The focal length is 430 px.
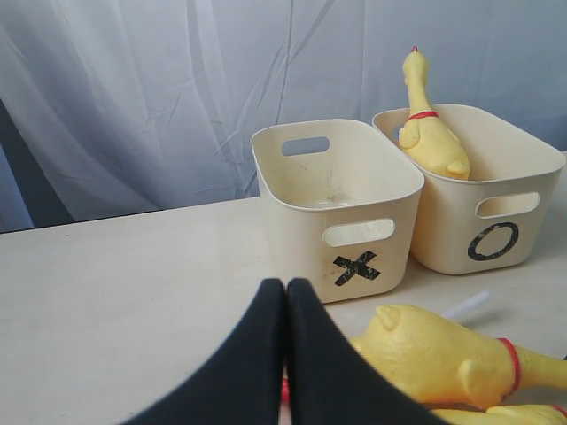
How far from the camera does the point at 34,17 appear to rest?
0.723 m

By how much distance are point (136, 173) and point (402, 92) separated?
22.23 inches

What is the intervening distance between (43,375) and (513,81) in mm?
923

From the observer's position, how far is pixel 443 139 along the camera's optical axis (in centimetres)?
59.9

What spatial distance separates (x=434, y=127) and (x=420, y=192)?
0.607ft

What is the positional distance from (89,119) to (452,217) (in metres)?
0.673

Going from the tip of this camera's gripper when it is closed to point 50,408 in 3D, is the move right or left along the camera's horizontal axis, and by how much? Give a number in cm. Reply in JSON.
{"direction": "left", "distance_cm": 22.4}

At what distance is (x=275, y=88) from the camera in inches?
32.16

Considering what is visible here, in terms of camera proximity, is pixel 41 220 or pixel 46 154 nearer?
pixel 46 154

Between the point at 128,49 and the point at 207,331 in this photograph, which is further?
the point at 128,49

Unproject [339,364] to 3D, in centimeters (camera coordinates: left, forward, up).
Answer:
(-1.0, 7.5, -3.0)

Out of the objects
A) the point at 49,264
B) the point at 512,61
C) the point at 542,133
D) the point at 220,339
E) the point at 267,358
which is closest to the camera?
the point at 267,358

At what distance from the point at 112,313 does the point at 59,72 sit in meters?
0.478

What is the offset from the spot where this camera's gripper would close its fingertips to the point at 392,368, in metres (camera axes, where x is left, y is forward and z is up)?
(-0.083, 0.217, -0.104)

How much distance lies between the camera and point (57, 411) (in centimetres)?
42.0

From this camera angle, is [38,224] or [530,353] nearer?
[530,353]

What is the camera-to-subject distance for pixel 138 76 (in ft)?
2.556

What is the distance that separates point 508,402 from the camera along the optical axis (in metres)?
0.404

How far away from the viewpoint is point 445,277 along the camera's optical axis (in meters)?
0.555

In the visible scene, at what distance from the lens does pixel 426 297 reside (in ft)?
1.726

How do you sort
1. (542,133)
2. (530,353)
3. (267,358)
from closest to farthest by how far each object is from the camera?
(267,358)
(530,353)
(542,133)

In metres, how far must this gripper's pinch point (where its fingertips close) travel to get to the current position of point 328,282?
0.384

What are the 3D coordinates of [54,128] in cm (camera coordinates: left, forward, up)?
(44.4, 85.7, 12.4)

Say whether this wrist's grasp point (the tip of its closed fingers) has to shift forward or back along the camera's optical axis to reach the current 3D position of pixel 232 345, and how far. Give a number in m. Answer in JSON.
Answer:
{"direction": "back", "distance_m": 0.038}

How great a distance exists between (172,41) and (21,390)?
55.7 cm

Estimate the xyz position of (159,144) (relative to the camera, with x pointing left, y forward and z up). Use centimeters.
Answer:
(24.0, 85.6, 9.3)

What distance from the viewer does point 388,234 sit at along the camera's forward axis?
48.7 centimetres
